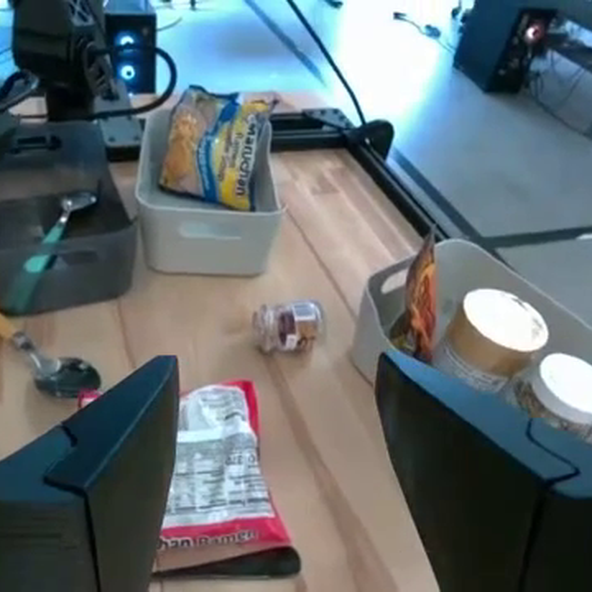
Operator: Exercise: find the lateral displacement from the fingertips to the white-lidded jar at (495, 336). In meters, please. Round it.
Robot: right 0.16 m
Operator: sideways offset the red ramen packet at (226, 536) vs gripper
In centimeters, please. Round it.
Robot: left 2 cm
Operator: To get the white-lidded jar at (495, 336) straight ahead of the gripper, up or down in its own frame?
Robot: down
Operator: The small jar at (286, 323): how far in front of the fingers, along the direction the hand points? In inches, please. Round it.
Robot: 12 in
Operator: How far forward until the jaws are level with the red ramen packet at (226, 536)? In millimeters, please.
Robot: 161 mm
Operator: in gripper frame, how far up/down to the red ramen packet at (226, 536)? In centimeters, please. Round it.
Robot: down 20 cm
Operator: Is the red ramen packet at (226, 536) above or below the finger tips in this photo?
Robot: below
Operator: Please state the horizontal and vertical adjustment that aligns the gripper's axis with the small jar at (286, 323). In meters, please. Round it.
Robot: right 0.03 m; down 0.12 m
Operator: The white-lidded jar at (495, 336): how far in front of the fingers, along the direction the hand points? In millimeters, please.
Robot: 220 mm
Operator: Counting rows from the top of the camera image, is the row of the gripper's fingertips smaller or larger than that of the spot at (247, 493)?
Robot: smaller
